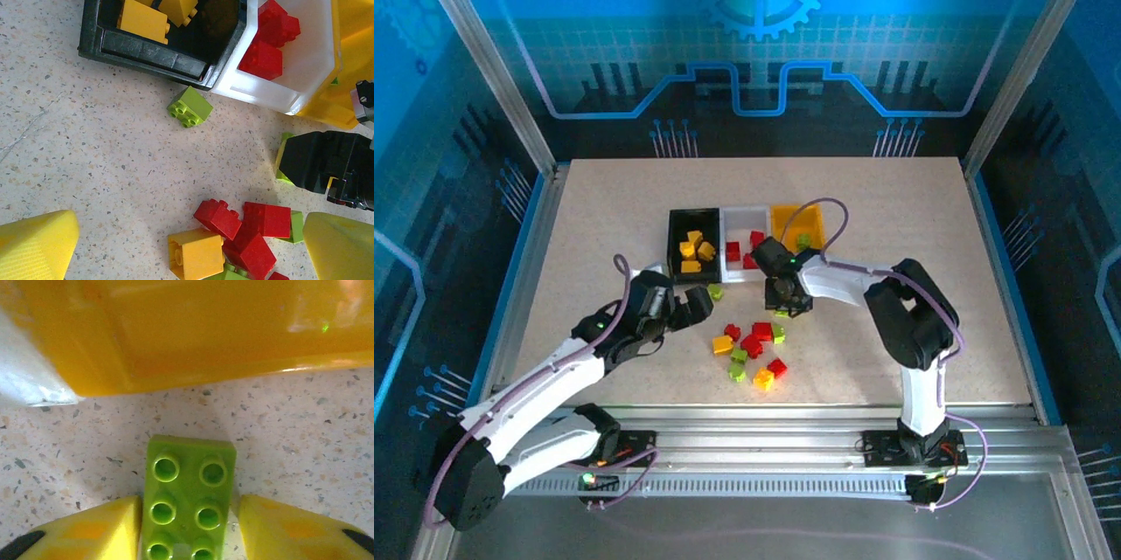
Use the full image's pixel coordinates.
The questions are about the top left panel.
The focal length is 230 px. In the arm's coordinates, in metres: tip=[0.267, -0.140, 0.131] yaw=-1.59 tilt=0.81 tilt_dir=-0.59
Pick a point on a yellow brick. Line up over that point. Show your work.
Yellow brick: pixel (196, 254)
Going straight down, the gripper lands at: (122, 201)
Error right in the image ≈ 0.056 m
Error up in the image ≈ -0.043 m
Image right, in the arm's axes = (cos(yaw), sin(yaw)) = (cos(-1.59), sin(-1.59)) = (-0.019, -1.000)
Image up, in the arm's axes = (-sin(yaw), cos(yaw)) = (1.000, -0.019)
Move = error right · image right + error up · image up = 0.056 · (-0.019, -1.000) + (-0.043) · (1.000, -0.019) = (-0.044, -0.055) m
Target = tip + move = (0.267, -0.140) + (-0.044, -0.055) = (0.223, -0.195) m
Length of the move = √((-0.044)² + (-0.055)²) = 0.070 m
Already lined up (within 0.02 m)? 0.070 ≥ 0.02, so no
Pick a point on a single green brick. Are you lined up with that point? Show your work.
Single green brick: pixel (190, 106)
Going straight down, the gripper lands at: (122, 201)
Error right in the image ≈ 0.047 m
Error up in the image ≈ 0.083 m
Image right, in the arm's axes = (cos(yaw), sin(yaw)) = (cos(-1.59), sin(-1.59)) = (-0.019, -1.000)
Image up, in the arm's axes = (-sin(yaw), cos(yaw)) = (1.000, -0.019)
Move = error right · image right + error up · image up = 0.047 · (-0.019, -1.000) + 0.083 · (1.000, -0.019) = (0.082, -0.049) m
Target = tip + move = (0.267, -0.140) + (0.082, -0.049) = (0.349, -0.189) m
Length of the move = √(0.082² + (-0.049)²) = 0.096 m
Lined up (within 0.02 m)? 0.096 ≥ 0.02, so no
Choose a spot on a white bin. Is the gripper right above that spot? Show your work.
White bin: pixel (318, 64)
Going straight down, the gripper lands at: (122, 201)
Error right in the image ≈ 0.185 m
Error up in the image ≈ 0.143 m
Image right, in the arm's axes = (cos(yaw), sin(yaw)) = (cos(-1.59), sin(-1.59)) = (-0.019, -1.000)
Image up, in the arm's axes = (-sin(yaw), cos(yaw)) = (1.000, -0.019)
Move = error right · image right + error up · image up = 0.185 · (-0.019, -1.000) + 0.143 · (1.000, -0.019) = (0.139, -0.188) m
Target = tip + move = (0.267, -0.140) + (0.139, -0.188) = (0.406, -0.328) m
Length of the move = √(0.139² + (-0.188)²) = 0.234 m
Lined up (within 0.02 m)? 0.234 ≥ 0.02, so no
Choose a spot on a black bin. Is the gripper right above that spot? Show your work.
Black bin: pixel (157, 49)
Going straight down, the gripper lands at: (122, 201)
Error right in the image ≈ 0.012 m
Error up in the image ≈ 0.123 m
Image right, in the arm's axes = (cos(yaw), sin(yaw)) = (cos(-1.59), sin(-1.59)) = (-0.019, -1.000)
Image up, in the arm's axes = (-sin(yaw), cos(yaw)) = (1.000, -0.019)
Move = error right · image right + error up · image up = 0.012 · (-0.019, -1.000) + 0.123 · (1.000, -0.019) = (0.123, -0.014) m
Target = tip + move = (0.267, -0.140) + (0.123, -0.014) = (0.390, -0.154) m
Length of the move = √(0.123² + (-0.014)²) = 0.124 m
Lined up (within 0.02 m)? 0.124 ≥ 0.02, so no
